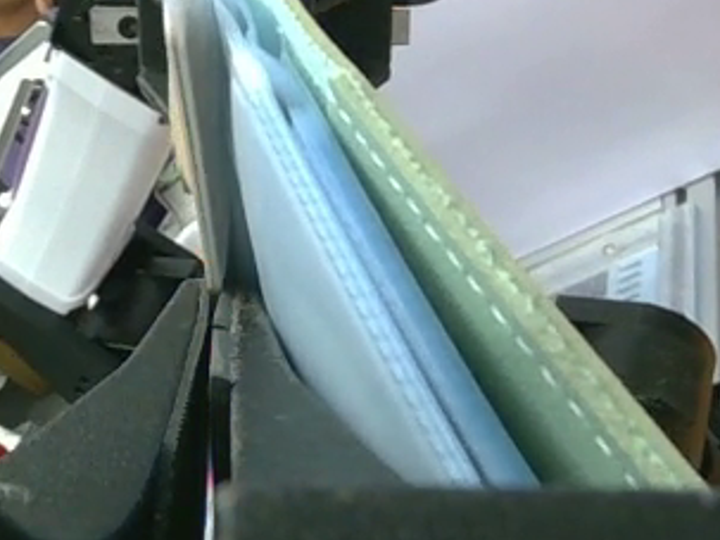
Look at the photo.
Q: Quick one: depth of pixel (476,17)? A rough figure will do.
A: About 70cm
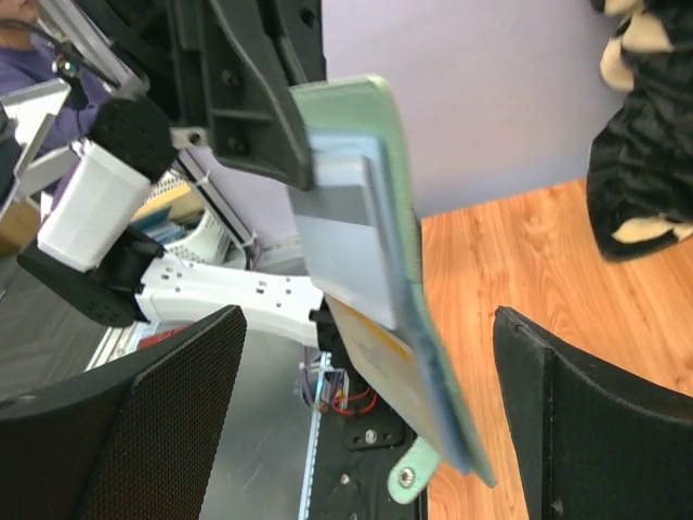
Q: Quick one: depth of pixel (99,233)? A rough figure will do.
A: About 43cm
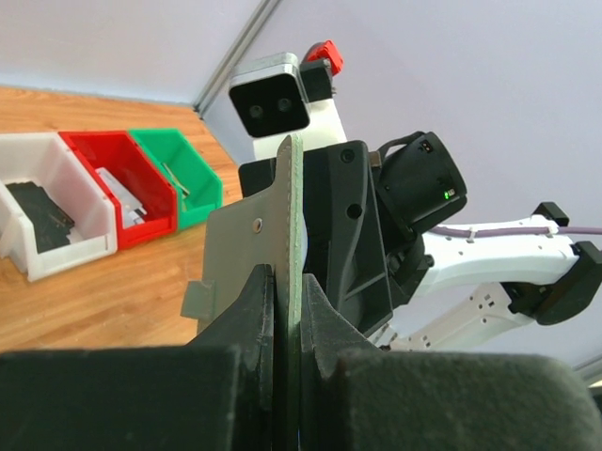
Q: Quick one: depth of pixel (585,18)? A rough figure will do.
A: About 68cm
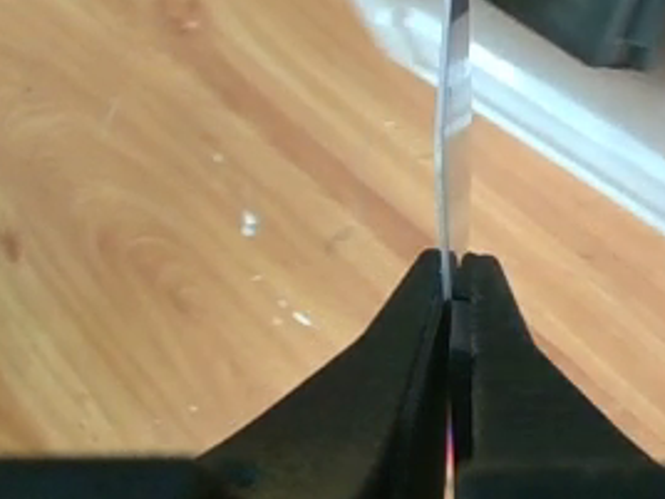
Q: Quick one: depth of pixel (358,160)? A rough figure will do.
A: About 36cm
